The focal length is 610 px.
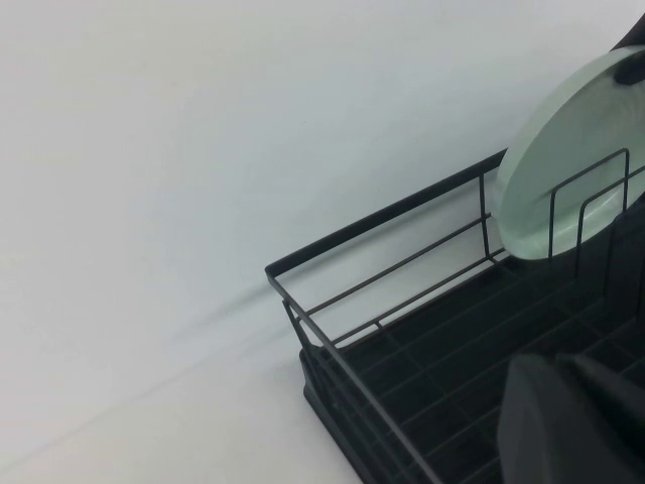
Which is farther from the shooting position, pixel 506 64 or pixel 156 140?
pixel 506 64

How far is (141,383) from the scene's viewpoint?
0.538 m

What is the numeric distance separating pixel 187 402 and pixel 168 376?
0.106 feet

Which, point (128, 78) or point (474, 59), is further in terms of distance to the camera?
point (474, 59)

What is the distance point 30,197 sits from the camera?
1.355ft

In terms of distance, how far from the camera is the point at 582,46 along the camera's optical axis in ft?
1.920

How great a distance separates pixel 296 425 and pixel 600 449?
1.421ft

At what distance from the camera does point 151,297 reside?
49.7 centimetres

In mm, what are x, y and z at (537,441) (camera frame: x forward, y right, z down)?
(86, 31, 27)

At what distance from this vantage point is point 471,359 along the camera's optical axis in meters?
0.489

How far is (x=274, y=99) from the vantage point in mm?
460

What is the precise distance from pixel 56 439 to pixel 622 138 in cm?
53.3

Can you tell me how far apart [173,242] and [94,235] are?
0.060 meters

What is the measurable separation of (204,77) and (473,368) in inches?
11.78

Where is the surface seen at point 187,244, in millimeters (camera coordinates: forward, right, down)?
(487, -105, -5)

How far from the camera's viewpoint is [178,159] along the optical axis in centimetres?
44.8

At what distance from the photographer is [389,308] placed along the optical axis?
576 mm

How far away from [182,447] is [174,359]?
0.079m

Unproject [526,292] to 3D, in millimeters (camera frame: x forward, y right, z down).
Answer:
(531, 180, 37)

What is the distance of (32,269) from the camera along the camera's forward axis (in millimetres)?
438
